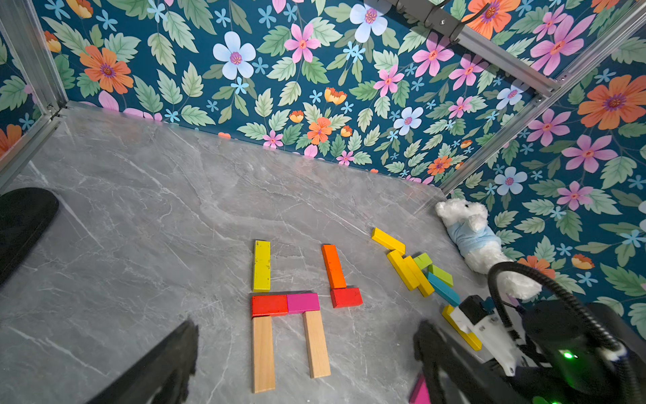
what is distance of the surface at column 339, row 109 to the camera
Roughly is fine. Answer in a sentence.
In this image, the depth of the surface at column 339, row 109 is roughly 61 cm.
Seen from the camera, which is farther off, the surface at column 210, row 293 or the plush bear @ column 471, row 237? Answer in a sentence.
Seen from the camera, of the surface at column 210, row 293 and the plush bear @ column 471, row 237 the further one is the plush bear @ column 471, row 237.
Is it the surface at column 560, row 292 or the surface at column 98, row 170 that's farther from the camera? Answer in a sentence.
For the surface at column 560, row 292 versus the surface at column 98, row 170, the deeper object is the surface at column 98, row 170.
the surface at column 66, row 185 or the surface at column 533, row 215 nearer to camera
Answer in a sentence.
Of the surface at column 66, row 185 and the surface at column 533, row 215, the shallower in depth is the surface at column 66, row 185.
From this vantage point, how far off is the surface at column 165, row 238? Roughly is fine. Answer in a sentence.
In camera coordinates, the surface at column 165, row 238 has a depth of 39 cm.
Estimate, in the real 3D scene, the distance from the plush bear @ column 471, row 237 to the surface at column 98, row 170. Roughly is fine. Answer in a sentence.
Measured in 3D, the distance from the plush bear @ column 471, row 237 to the surface at column 98, row 170 is 88 cm.
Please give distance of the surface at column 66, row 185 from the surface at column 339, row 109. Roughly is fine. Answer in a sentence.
The 3D distance between the surface at column 66, row 185 and the surface at column 339, row 109 comes to 58 cm.
